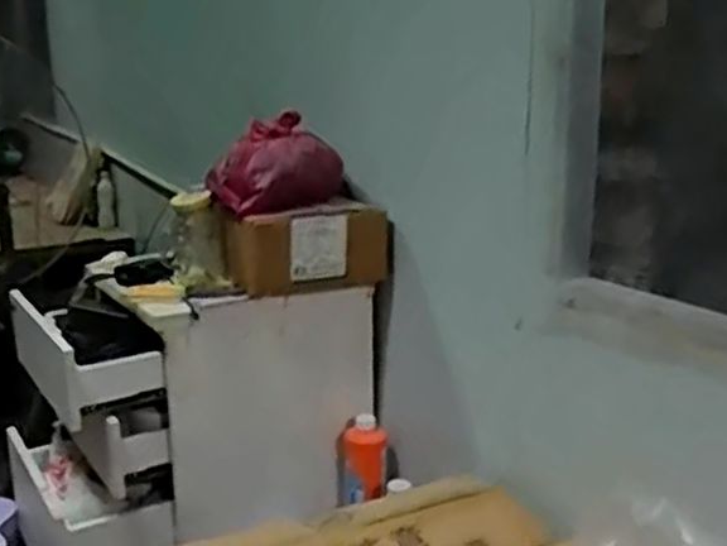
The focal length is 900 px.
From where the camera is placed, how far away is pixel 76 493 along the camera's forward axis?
150.7 cm

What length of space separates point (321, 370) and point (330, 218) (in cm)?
27.6

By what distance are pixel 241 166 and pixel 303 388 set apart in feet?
1.265

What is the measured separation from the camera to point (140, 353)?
141.4 centimetres

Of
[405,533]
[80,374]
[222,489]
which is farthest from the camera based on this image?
[222,489]

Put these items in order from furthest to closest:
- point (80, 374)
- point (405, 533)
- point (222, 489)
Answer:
point (222, 489)
point (80, 374)
point (405, 533)

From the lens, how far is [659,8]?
1.009 m

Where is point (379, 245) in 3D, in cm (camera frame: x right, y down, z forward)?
(2.5, -4.3, 145.1)

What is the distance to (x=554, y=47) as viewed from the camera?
1.101m

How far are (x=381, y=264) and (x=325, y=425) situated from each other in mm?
298

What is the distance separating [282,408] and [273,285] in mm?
234

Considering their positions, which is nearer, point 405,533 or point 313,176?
point 405,533

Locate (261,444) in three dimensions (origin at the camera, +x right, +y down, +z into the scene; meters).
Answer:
(-0.171, 0.287, 1.512)

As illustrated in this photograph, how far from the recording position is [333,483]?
1577 mm

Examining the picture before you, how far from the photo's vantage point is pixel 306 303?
1.440m

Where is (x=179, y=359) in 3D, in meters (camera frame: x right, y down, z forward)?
(-0.282, 0.133, 1.381)

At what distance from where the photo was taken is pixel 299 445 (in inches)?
60.60

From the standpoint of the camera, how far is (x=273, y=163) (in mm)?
1380

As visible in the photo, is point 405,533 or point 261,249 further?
point 261,249

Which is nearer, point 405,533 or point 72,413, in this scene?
point 405,533

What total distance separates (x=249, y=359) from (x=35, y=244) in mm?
1385

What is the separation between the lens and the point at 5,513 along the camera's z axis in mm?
1687

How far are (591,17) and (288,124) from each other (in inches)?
22.53
